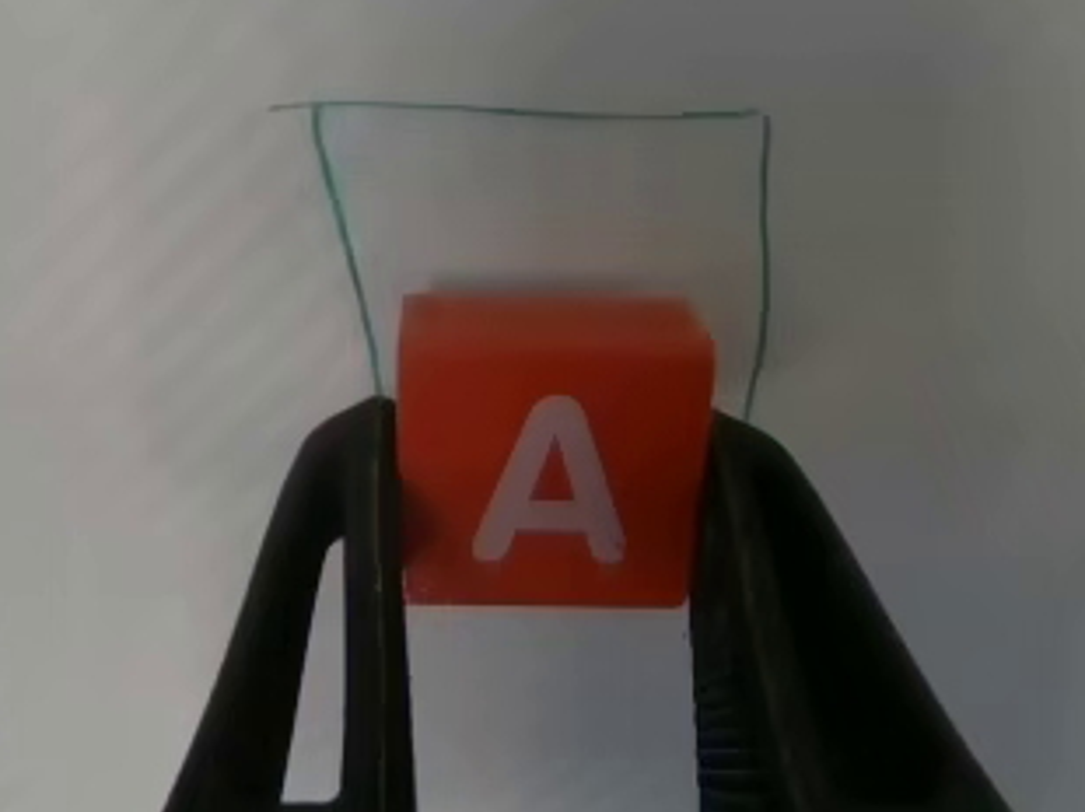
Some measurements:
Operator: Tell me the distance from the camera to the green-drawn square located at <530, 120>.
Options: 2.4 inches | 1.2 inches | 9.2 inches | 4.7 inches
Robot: 4.7 inches
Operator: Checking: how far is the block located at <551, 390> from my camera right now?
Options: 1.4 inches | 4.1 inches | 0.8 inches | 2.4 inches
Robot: 4.1 inches
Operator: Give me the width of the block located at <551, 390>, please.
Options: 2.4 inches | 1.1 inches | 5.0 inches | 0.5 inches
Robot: 1.1 inches
